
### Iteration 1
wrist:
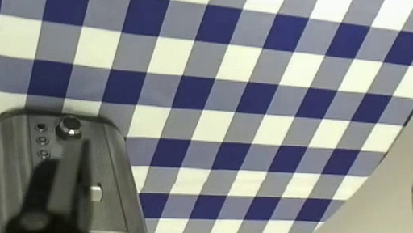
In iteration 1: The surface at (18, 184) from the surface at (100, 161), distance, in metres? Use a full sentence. As the crow flies, the surface at (18, 184) to the surface at (100, 161) is 0.09 m.

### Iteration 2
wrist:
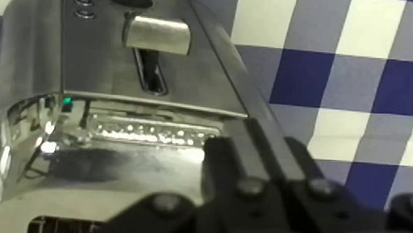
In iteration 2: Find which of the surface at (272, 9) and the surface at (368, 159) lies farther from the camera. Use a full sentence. Ranking the surface at (272, 9) and the surface at (368, 159) by depth, the farther comes out as the surface at (368, 159).
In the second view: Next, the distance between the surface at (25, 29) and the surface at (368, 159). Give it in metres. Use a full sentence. In the real scene, the surface at (25, 29) and the surface at (368, 159) are separated by 0.30 m, point to point.
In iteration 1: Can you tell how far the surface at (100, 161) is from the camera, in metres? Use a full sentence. The camera sees the surface at (100, 161) at a depth of 0.57 m.
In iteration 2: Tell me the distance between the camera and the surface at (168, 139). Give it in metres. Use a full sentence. The z-distance from the camera to the surface at (168, 139) is 0.24 m.
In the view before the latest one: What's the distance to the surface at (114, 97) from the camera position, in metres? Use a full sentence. Seen from the camera, the surface at (114, 97) lies at a depth of 0.63 m.
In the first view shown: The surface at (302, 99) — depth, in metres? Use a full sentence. Looking through the camera, the surface at (302, 99) is about 0.72 m away.
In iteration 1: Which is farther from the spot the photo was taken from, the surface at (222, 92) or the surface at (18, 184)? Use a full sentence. Looking at the surface at (222, 92) and the surface at (18, 184), the one further back is the surface at (222, 92).
